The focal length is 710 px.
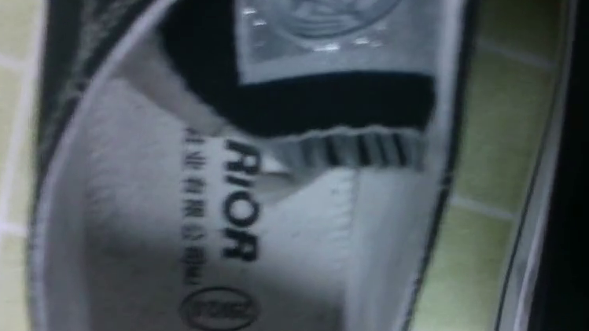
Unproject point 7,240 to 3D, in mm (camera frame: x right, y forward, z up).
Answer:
(-71, 181, -19)

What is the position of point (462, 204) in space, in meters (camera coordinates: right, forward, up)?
(0.044, 0.183, -0.010)

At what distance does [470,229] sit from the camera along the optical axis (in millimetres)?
185

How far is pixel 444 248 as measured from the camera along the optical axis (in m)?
0.18

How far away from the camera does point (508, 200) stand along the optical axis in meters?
0.18

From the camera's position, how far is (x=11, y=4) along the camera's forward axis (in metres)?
0.17

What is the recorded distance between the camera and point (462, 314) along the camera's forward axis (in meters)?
0.19

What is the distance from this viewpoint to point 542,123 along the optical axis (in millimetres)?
176

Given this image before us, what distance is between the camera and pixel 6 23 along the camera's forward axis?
173mm

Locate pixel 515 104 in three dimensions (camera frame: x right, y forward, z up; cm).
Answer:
(5.5, 17.8, 1.5)

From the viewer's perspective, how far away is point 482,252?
0.609ft

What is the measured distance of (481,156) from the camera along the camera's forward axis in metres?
0.18
